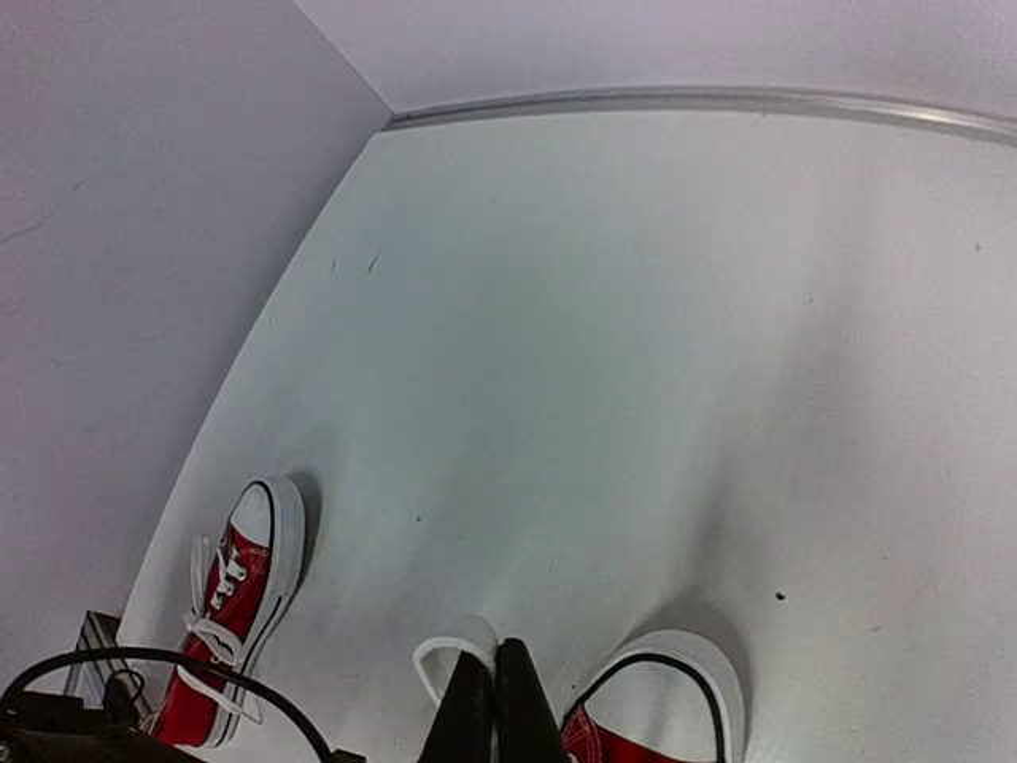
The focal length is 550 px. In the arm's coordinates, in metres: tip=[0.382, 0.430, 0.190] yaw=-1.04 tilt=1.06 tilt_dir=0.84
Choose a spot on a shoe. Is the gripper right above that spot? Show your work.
Shoe: at (661, 703)
Spot straight below the gripper: (670, 651)
Error right in the picture ≈ -0.005 m
Error up in the picture ≈ -0.023 m
Picture right, in the arm's axes = (cos(yaw), sin(yaw)) = (cos(-1.04), sin(-1.04)) = (0.506, -0.862)
Picture up, in the arm's axes = (-sin(yaw), cos(yaw)) = (0.862, 0.506)
Move = error right × picture right + error up × picture up = -0.005 × (0.506, -0.862) + (-0.023) × (0.862, 0.506) = (-0.022, -0.007) m
New position = tip + move = (0.382, 0.430) + (-0.022, -0.007) = (0.360, 0.423) m
Distance to move = √((-0.022)² + (-0.007)²) = 0.023 m
Lined up (within 0.02 m)? 0.023 ≥ 0.02, so no
